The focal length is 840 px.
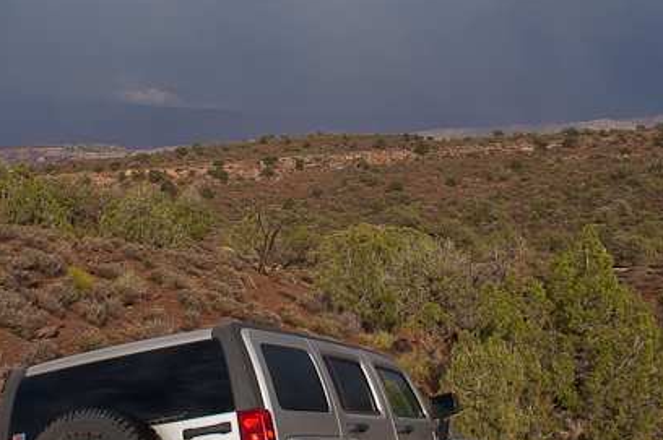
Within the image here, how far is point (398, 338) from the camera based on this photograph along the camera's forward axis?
26689mm

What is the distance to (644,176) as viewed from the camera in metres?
62.9

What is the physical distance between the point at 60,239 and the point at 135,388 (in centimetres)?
2021

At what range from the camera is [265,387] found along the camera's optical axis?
4856mm

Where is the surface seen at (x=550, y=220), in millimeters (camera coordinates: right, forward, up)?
(13346, 52411, 29)

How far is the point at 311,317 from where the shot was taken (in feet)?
84.6

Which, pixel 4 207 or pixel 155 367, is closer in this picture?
pixel 155 367

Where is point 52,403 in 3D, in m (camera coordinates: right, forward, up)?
(-1.77, 5.27, -1.16)

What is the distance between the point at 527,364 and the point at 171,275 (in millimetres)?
10531

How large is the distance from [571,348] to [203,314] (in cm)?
877

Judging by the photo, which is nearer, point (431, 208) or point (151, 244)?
point (151, 244)

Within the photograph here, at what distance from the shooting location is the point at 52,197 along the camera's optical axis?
99.1 ft

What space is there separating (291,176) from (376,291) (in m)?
46.9

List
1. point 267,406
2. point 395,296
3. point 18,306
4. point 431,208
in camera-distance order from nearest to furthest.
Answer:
point 267,406 < point 18,306 < point 395,296 < point 431,208

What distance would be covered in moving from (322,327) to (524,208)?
114 feet

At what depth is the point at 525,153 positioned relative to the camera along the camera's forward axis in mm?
78410

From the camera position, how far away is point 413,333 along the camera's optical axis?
27010 millimetres

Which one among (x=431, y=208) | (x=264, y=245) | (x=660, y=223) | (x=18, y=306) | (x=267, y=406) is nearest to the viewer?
(x=267, y=406)

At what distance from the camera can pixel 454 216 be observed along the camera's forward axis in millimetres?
54657

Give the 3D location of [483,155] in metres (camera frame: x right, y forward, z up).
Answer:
(13.93, 78.26, 6.04)

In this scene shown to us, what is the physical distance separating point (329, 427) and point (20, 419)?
199cm

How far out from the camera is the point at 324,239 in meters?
35.7

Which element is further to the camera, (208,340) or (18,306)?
(18,306)
